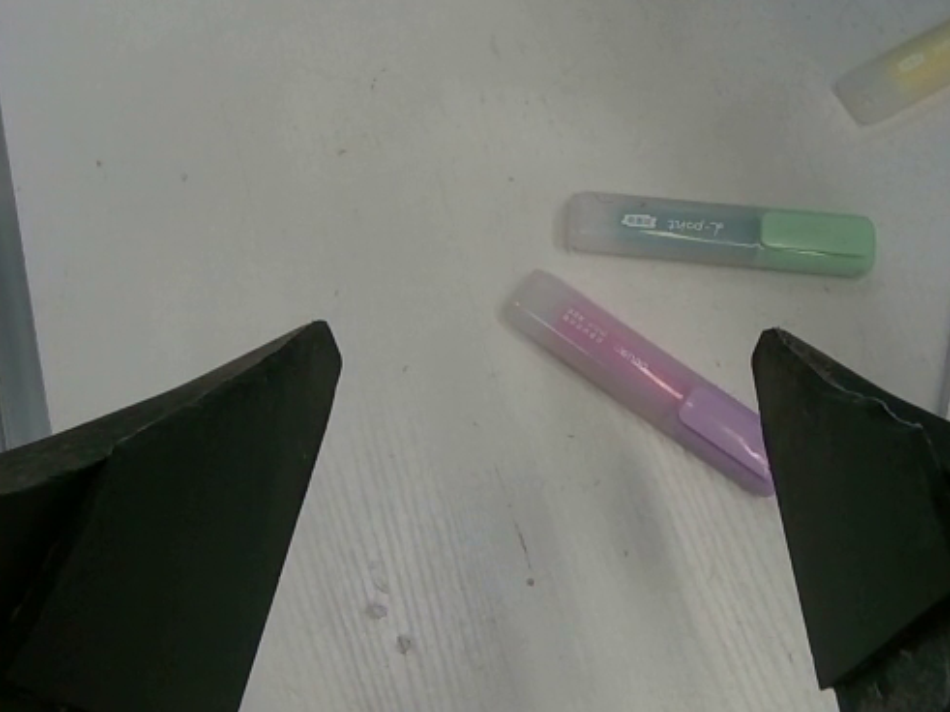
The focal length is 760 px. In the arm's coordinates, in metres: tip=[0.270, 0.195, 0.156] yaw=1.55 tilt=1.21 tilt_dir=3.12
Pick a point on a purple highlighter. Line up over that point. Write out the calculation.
Purple highlighter: at (658, 387)
Where the gripper would land: (554, 427)
Offset right in the image ≈ 0.037 m
Offset up in the image ≈ 0.012 m
Image right, in the arm's axes = (cos(yaw), sin(yaw)) = (cos(1.55), sin(1.55)) = (0.021, 1.000)
Image up, in the arm's axes = (-sin(yaw), cos(yaw)) = (-1.000, 0.021)
Move = offset right × image right + offset up × image up = 0.037 × (0.021, 1.000) + 0.012 × (-1.000, 0.021) = (-0.011, 0.037) m
Goal = tip + move = (0.270, 0.195) + (-0.011, 0.037) = (0.259, 0.232) m
Distance to move = √((-0.011)² + 0.037²) = 0.039 m
Already lined up (within 0.02 m)? 0.039 ≥ 0.02, so no
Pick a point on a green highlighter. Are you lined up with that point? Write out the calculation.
Green highlighter: at (606, 223)
Where the gripper would land: (554, 427)
Offset right in the image ≈ 0.019 m
Offset up in the image ≈ 0.075 m
Image right, in the arm's axes = (cos(yaw), sin(yaw)) = (cos(1.55), sin(1.55)) = (0.021, 1.000)
Image up, in the arm's axes = (-sin(yaw), cos(yaw)) = (-1.000, 0.021)
Move = offset right × image right + offset up × image up = 0.019 × (0.021, 1.000) + 0.075 × (-1.000, 0.021) = (-0.075, 0.021) m
Goal = tip + move = (0.270, 0.195) + (-0.075, 0.021) = (0.195, 0.216) m
Distance to move = √((-0.075)² + 0.021²) = 0.078 m
Lined up (within 0.02 m)? 0.078 ≥ 0.02, so no
